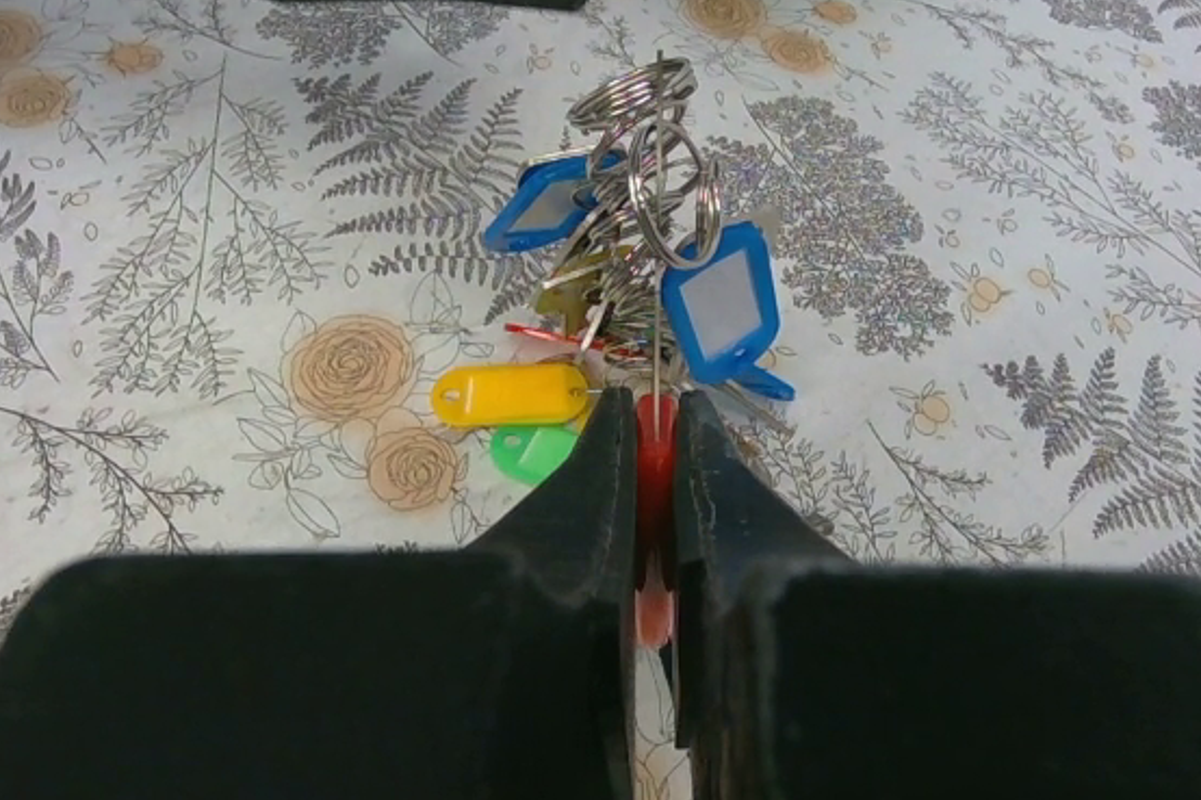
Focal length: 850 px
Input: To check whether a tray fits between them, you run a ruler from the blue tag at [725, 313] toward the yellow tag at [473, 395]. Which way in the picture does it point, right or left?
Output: Left.
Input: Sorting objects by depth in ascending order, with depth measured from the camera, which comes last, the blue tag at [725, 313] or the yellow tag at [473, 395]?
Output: The yellow tag.
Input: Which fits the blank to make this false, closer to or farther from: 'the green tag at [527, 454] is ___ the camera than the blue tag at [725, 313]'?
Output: Closer to.
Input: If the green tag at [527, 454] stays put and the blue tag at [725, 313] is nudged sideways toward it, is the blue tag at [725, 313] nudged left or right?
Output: Left.
